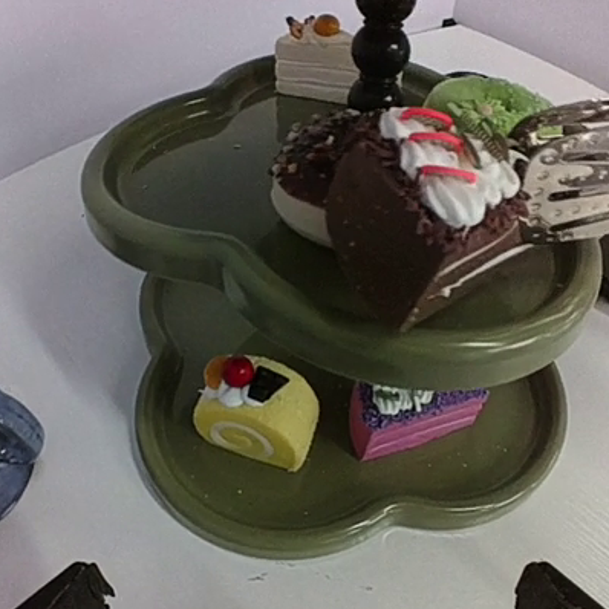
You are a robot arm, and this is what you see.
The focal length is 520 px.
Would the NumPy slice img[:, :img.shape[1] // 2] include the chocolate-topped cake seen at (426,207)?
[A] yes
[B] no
B
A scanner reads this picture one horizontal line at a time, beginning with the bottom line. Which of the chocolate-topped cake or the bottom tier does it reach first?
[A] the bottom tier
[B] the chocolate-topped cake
A
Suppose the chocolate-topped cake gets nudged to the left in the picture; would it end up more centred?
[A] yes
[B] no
A
